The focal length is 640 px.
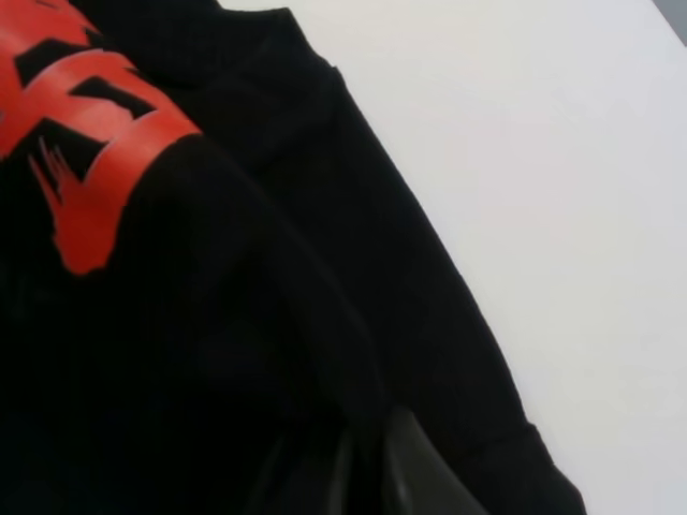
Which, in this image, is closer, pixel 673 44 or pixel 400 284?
pixel 400 284

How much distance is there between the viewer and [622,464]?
19.7cm

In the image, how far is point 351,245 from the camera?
0.176 m

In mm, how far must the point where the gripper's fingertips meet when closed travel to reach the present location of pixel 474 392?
63

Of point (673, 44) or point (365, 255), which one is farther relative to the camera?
point (673, 44)

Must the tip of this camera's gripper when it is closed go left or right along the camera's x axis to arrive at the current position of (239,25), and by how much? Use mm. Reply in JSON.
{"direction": "left", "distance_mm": 33}

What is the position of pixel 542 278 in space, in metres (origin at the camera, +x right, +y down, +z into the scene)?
(0.062, 0.005, 0.198)

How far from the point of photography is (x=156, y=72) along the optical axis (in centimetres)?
17.0

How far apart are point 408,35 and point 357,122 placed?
0.037 meters

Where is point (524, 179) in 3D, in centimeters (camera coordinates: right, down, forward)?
(5.7, -2.6, 20.3)

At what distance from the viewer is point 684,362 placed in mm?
211

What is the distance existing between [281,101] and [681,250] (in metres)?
0.142

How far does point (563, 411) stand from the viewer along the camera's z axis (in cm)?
19.3

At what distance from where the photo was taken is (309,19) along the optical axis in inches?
7.47

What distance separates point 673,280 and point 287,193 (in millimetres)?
133

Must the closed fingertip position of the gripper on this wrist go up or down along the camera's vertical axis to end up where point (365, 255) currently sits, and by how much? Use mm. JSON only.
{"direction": "up", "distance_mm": 32}

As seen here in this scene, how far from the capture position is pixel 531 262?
198mm

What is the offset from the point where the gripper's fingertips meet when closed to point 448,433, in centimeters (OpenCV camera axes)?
(2.3, 1.4, 4.9)

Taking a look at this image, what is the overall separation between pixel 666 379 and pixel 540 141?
0.086 metres

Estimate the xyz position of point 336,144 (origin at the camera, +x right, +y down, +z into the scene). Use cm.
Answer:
(-0.1, -3.3, 18.1)

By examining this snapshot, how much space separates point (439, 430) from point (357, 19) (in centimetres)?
12.0

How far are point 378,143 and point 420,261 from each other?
36mm

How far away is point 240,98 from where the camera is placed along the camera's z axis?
174 millimetres

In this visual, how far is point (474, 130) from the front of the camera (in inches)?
7.90

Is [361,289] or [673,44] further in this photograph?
[673,44]
